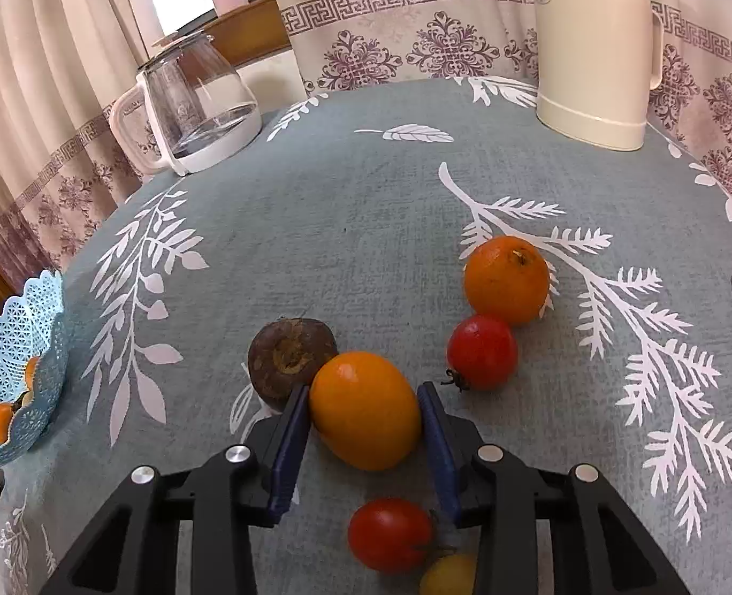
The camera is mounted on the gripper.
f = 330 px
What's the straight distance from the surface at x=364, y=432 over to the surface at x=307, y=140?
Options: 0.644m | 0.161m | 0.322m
0.322m
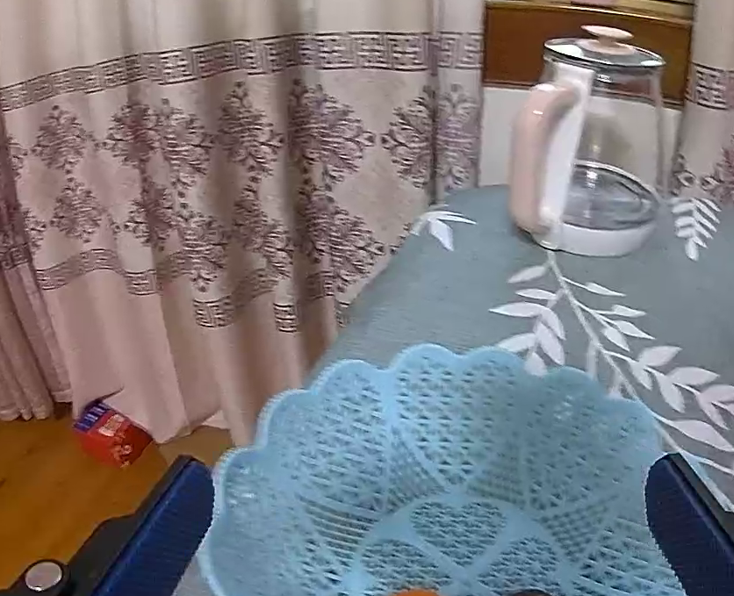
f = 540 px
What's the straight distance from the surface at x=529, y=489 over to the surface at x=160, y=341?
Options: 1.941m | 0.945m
0.945m
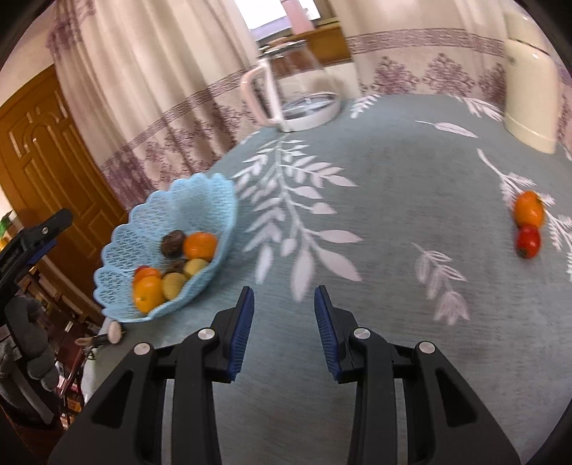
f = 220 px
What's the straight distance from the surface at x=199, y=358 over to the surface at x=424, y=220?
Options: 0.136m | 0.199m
0.199m
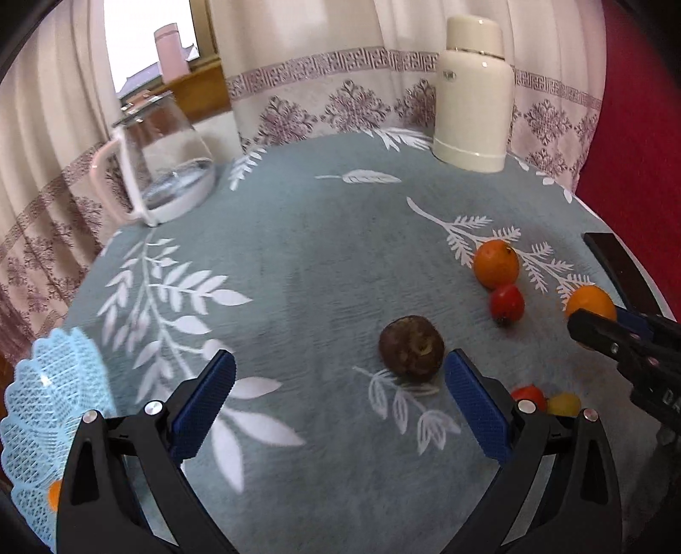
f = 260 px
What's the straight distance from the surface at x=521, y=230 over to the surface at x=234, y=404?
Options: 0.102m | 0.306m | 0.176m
0.306m
